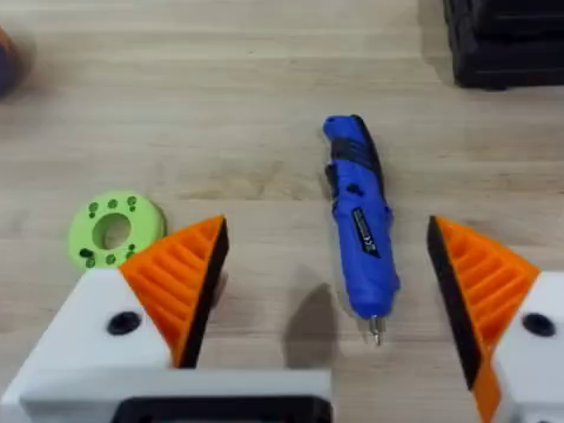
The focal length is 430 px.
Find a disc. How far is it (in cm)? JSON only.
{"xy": [113, 227], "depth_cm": 43.6}
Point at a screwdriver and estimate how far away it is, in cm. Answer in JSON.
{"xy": [358, 223], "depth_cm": 38.7}
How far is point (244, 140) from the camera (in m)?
0.471
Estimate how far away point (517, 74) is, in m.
0.459
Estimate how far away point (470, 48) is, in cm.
43.4
